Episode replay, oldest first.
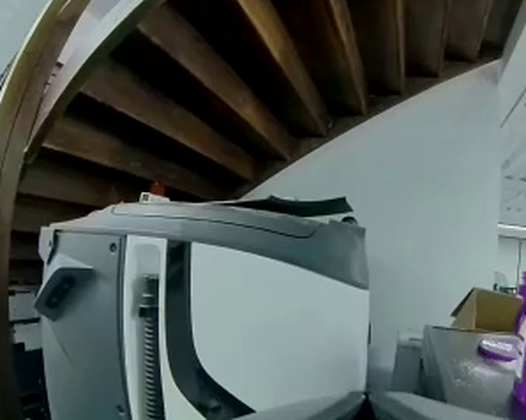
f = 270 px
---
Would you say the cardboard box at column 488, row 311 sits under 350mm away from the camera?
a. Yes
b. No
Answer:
b
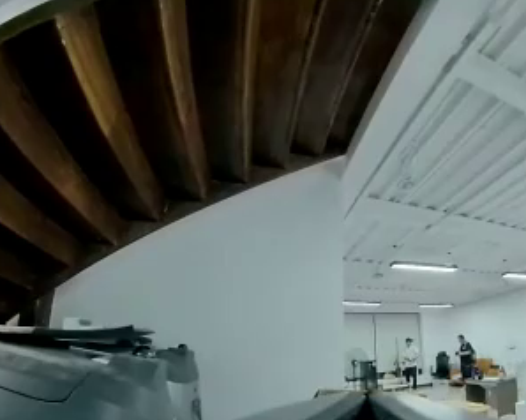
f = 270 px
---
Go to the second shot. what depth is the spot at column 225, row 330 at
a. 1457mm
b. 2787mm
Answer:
a
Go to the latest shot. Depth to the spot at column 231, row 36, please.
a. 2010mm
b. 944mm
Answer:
b
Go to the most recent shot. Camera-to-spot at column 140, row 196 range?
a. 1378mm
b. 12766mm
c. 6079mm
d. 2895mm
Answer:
a
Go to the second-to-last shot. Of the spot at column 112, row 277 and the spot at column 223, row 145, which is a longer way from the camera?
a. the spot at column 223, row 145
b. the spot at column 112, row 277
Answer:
a
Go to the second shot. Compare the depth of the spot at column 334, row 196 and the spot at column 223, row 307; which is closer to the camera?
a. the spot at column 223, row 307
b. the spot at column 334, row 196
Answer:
a
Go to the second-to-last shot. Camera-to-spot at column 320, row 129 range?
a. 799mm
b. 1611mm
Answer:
b
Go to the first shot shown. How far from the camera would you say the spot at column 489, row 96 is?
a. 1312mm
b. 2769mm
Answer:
a
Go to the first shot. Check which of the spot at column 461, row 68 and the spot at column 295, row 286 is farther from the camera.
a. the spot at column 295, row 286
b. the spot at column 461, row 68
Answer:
b
